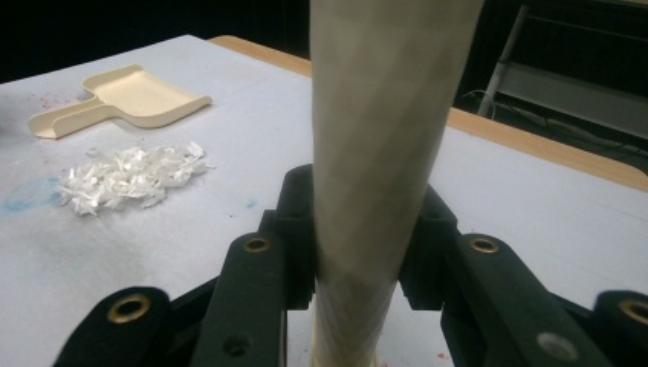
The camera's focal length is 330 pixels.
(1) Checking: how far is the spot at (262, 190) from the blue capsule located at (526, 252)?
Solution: Blue capsule not visible
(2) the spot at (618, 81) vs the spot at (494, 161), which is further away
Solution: The spot at (618, 81)
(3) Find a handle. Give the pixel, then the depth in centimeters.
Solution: (382, 153), 5.7 cm
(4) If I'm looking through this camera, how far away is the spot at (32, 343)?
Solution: 21.4 cm
